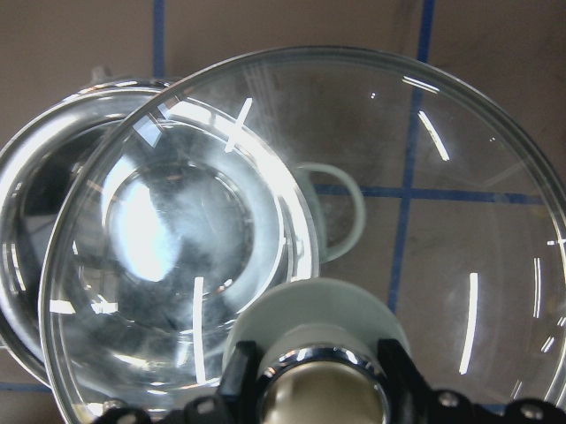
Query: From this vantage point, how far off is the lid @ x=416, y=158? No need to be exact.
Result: Depth: 37 cm.
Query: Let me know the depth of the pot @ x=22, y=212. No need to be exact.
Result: I'd say 31 cm.
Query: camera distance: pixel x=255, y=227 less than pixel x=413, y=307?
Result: yes
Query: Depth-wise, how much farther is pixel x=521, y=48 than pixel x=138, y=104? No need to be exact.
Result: Looks like 7 cm.
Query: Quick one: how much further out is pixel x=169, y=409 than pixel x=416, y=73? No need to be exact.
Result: It's 4 cm deeper.
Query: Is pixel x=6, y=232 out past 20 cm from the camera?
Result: yes
